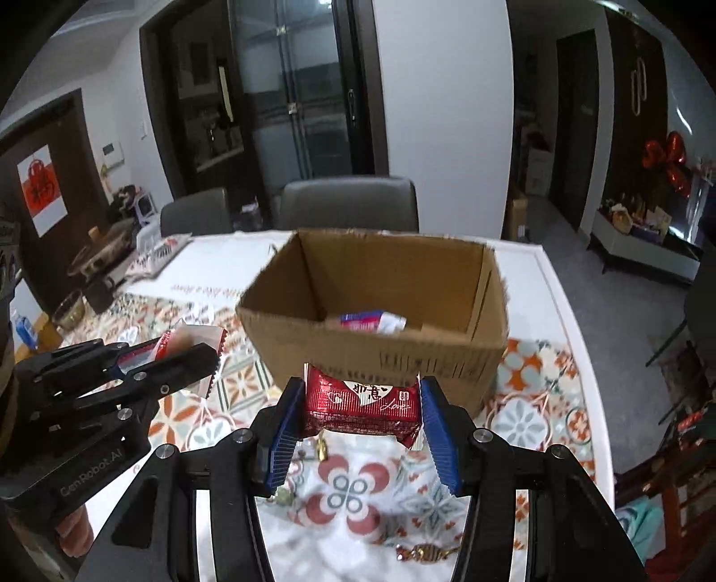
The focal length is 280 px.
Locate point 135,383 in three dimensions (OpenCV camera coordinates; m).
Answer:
(-0.092, 0.030, 0.081)

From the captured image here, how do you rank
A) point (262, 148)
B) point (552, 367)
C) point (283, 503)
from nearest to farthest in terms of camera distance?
1. point (283, 503)
2. point (552, 367)
3. point (262, 148)

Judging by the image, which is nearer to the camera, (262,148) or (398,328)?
(398,328)

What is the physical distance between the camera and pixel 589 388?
27.0cm

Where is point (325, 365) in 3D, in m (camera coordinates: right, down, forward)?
(-0.033, 0.051, 0.244)

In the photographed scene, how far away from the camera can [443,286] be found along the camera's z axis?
0.322 m

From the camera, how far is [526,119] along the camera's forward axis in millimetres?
2391

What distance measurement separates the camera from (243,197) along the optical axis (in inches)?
91.28

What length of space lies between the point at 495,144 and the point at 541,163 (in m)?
2.276

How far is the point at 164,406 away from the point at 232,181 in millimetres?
2379

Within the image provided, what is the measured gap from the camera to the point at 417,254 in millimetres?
302

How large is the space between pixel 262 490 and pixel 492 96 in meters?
1.367

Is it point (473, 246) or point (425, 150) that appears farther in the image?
point (425, 150)

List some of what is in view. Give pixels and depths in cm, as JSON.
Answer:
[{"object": "box", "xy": [385, 358], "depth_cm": 21.0}, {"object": "red snack wrapper", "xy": [363, 401], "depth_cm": 10.6}]

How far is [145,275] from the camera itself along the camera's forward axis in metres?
0.605

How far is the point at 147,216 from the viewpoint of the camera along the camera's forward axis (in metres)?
1.575

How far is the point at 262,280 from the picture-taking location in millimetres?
268

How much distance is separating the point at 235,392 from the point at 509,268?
52.0 centimetres
